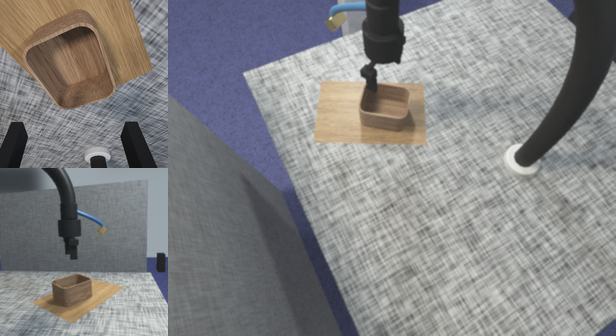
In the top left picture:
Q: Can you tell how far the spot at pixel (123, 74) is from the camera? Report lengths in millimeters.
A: around 290 millimeters
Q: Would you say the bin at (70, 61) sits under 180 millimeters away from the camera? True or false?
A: false
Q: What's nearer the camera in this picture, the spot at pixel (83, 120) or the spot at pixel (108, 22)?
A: the spot at pixel (108, 22)
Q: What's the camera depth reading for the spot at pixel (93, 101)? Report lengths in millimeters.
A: around 236 millimeters
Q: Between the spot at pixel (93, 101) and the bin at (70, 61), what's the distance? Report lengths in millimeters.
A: around 84 millimeters
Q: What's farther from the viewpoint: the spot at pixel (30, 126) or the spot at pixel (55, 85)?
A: the spot at pixel (30, 126)
